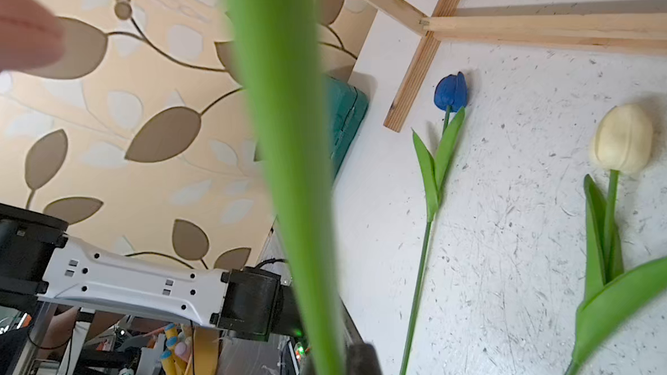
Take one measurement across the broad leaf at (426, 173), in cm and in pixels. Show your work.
True size ≈ 8.1 cm
Edges: (421, 140), (434, 213)
Size in the image = √((434 - 421)² + (213 - 140)²) = 74 px
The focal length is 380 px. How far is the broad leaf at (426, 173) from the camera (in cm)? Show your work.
Distance from the camera = focal length · true size / size in the image = 380 · 8.1 / 74 = 41.6 cm
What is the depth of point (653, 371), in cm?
22.3
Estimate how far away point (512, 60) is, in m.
0.39
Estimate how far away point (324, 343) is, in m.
0.07
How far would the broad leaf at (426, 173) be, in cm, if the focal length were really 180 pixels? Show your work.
Distance from the camera = focal length · true size / size in the image = 180 · 8.1 / 74 = 19.7 cm
